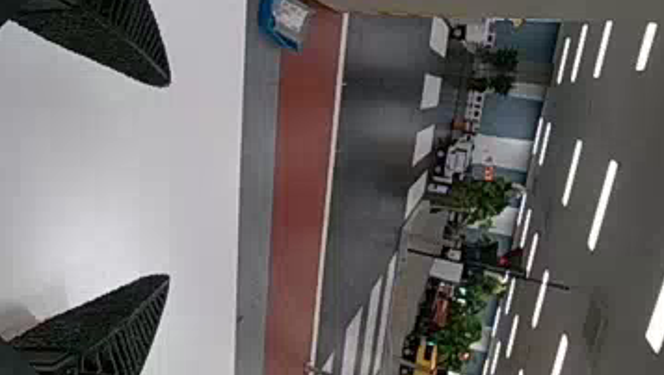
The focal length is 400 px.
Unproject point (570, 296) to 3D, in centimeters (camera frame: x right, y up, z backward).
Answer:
(370.0, -169.5, -630.8)

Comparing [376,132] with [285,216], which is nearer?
[285,216]

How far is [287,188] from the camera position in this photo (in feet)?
8.160

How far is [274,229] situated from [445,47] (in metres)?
6.608

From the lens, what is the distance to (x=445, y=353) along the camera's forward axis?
9.883m

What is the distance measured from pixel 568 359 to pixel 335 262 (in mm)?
4236

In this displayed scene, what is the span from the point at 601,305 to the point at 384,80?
3.781 meters

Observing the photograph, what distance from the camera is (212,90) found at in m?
0.391

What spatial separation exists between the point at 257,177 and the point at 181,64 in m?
1.796

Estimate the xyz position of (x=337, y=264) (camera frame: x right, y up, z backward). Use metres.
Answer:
(0.050, -0.726, -3.810)

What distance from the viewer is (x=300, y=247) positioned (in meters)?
2.863

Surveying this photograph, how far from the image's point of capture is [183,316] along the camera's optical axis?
418 millimetres

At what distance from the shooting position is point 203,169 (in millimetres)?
402

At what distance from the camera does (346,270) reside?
412.9 cm

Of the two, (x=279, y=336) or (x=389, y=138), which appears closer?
(x=279, y=336)

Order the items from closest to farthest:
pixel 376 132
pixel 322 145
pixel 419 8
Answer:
pixel 419 8
pixel 322 145
pixel 376 132

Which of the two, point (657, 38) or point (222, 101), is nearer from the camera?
point (222, 101)

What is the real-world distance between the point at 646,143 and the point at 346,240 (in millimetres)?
3552

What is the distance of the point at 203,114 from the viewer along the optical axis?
0.385 m

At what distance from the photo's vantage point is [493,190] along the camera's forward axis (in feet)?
29.807

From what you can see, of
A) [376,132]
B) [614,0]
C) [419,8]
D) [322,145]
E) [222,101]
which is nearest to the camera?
[222,101]

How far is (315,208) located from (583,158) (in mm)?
6259

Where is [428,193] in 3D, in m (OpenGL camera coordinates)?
(2.084, -0.140, -8.755)
